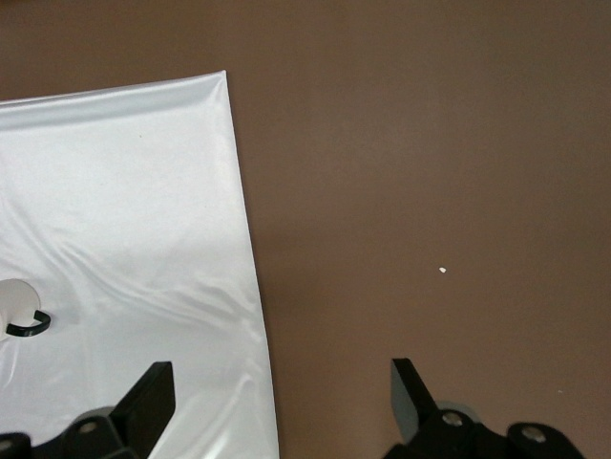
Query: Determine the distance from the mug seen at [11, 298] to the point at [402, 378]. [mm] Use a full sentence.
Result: The Euclidean distance from the mug seen at [11, 298] to the point at [402, 378] measures 675 millimetres.
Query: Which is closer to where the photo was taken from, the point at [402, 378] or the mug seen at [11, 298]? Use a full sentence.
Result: Out of the point at [402, 378] and the mug seen at [11, 298], closest to the camera is the point at [402, 378].
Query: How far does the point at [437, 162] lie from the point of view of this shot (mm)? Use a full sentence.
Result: From the viewpoint of this photo, the point at [437, 162] is 573 millimetres away.
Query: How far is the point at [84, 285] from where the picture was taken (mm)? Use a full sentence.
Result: The camera depth at the point at [84, 285] is 605 millimetres.
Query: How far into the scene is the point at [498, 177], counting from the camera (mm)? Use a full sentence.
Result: The point at [498, 177] lies at roughly 574 millimetres from the camera.
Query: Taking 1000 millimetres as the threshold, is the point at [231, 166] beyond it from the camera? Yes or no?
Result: no
